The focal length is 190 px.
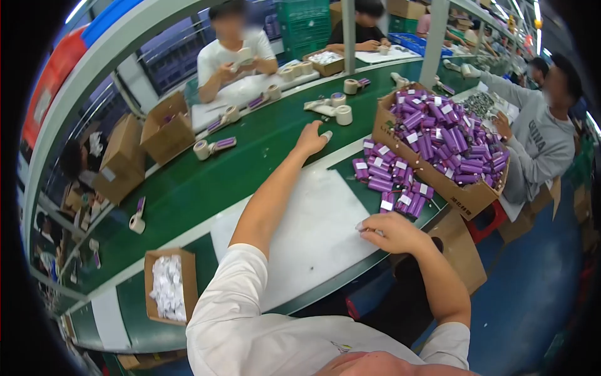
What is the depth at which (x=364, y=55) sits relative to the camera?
100.3 centimetres

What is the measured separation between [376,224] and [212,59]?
1.07 metres

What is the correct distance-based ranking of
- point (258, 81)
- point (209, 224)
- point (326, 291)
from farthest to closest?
point (258, 81), point (209, 224), point (326, 291)

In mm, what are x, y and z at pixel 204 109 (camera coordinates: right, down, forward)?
(-523, -370, 776)

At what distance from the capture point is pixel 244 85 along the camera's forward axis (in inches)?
33.53

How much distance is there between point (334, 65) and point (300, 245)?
2.836 feet

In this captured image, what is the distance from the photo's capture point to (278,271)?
40.7 centimetres

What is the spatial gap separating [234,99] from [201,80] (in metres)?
0.30

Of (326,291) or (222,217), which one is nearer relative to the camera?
(326,291)

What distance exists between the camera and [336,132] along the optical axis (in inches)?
25.43

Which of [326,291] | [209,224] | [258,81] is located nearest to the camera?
[326,291]

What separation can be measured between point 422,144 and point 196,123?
898mm

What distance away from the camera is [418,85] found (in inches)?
19.74

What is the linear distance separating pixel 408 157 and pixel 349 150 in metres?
0.19

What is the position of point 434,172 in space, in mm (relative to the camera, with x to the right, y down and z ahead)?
(328, -37, 444)

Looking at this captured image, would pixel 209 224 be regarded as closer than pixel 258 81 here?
Yes

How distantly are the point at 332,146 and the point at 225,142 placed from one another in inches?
15.46

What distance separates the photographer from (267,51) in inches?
34.96

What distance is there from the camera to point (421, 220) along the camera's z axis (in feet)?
1.53

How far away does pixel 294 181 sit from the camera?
1.555 feet

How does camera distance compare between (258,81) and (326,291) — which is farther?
(258,81)

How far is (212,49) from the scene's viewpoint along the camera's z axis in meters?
0.73

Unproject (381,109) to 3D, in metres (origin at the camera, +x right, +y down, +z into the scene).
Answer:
(0.186, -0.206, 0.469)
